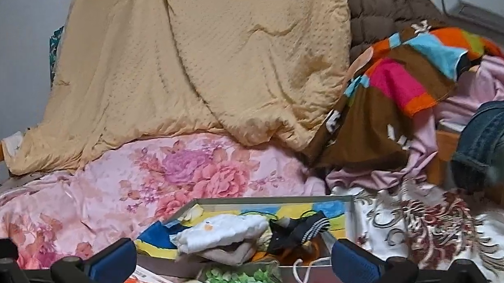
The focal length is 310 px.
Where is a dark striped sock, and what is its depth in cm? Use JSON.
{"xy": [296, 229], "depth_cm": 37.5}
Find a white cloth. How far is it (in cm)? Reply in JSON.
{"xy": [222, 231], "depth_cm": 37.8}
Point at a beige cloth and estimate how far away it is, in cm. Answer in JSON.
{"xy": [226, 254], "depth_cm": 36.4}
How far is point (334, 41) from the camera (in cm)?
76.8
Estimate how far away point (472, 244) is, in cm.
27.2
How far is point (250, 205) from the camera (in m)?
0.640
